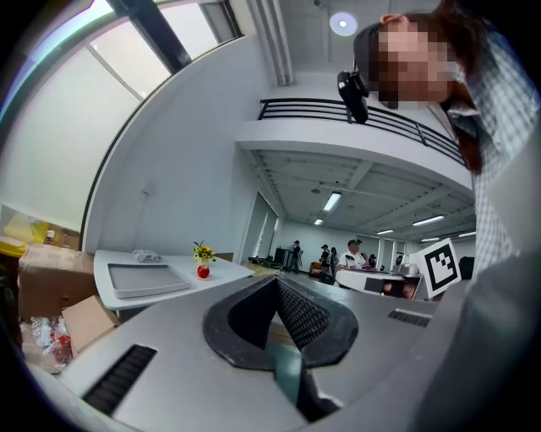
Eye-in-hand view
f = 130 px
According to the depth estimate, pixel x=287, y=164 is 8.4 feet from the camera.
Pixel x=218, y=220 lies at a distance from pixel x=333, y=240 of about 14.9 feet.
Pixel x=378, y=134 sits 4.3 feet from the camera.
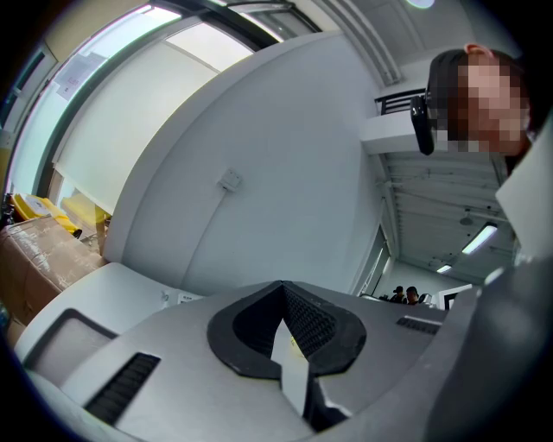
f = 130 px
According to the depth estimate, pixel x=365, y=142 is 3.8 feet from the camera.
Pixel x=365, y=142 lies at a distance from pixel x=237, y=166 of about 4.6 feet.
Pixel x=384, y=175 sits 4.7 feet from the camera.
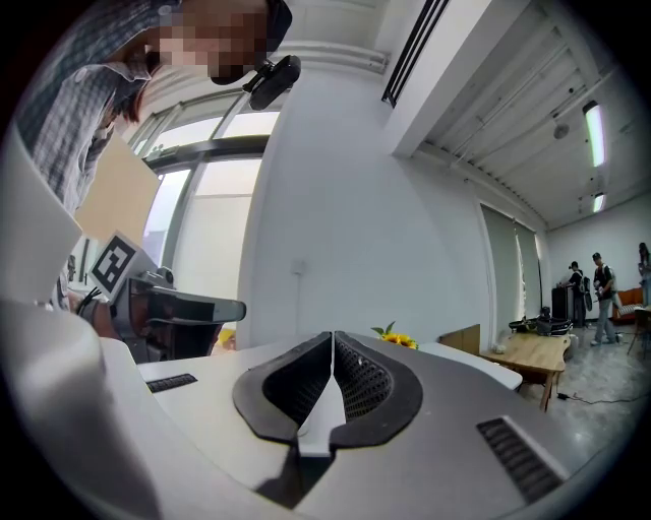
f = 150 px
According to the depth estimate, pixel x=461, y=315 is 3.6 feet from the camera.
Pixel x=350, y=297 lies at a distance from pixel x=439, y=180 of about 5.3 feet.
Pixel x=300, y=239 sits 3.3 feet from the camera.
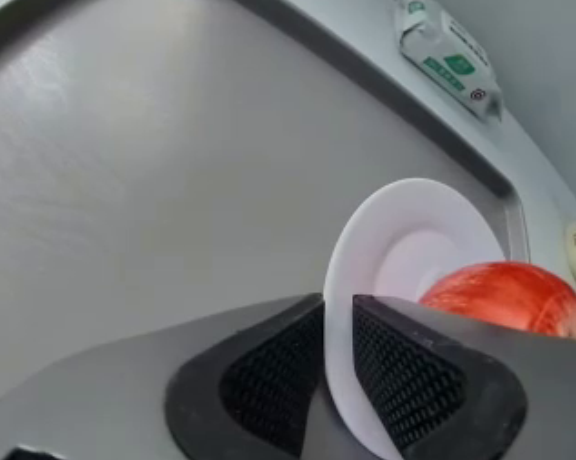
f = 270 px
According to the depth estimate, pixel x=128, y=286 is 0.3 feet from the camera.
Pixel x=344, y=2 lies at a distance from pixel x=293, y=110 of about 0.7 feet.
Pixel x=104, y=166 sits 0.3 feet from the camera.
